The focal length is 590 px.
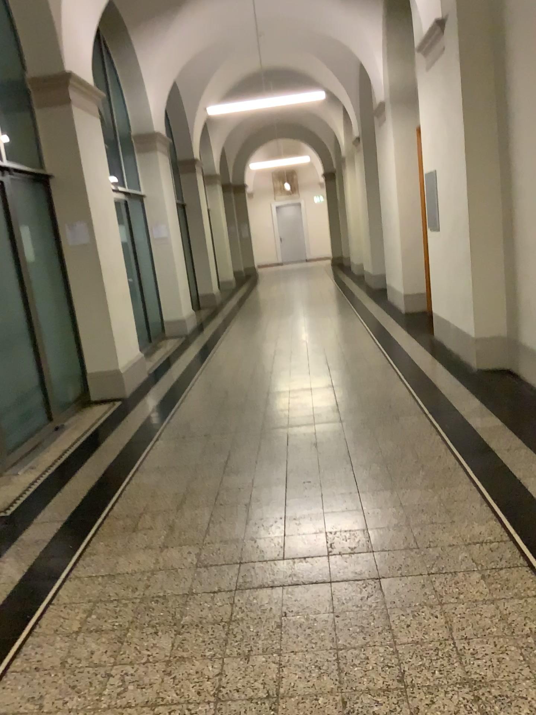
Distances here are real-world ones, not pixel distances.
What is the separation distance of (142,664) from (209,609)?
1.15 feet

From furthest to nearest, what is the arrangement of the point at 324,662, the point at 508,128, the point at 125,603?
the point at 508,128, the point at 125,603, the point at 324,662

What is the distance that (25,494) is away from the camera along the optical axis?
372cm

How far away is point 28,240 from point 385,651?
4.22m

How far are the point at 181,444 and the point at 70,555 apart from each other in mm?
1515

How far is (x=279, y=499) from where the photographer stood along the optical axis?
3273 mm

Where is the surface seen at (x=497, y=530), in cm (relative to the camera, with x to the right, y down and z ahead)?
(103, 81, 267)

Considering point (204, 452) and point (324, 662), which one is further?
point (204, 452)

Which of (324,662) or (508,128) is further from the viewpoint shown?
(508,128)

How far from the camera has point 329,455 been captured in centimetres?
380

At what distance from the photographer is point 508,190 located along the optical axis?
4809 millimetres

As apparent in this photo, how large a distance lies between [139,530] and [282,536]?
77 centimetres

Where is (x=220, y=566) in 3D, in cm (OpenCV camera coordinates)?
(-21, 98, 267)

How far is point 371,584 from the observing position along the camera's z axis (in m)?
2.42

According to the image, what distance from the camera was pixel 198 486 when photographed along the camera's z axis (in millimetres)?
3584

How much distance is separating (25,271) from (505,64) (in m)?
4.11

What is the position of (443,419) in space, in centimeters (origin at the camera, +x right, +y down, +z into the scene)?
(124, 49, 416)

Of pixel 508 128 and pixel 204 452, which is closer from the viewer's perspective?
pixel 204 452

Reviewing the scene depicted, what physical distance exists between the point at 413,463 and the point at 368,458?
0.94 ft

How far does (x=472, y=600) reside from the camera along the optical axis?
88.0 inches

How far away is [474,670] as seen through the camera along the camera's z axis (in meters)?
1.90

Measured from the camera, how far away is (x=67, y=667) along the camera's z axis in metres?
2.14

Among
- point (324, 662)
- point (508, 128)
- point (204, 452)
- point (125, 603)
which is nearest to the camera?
point (324, 662)
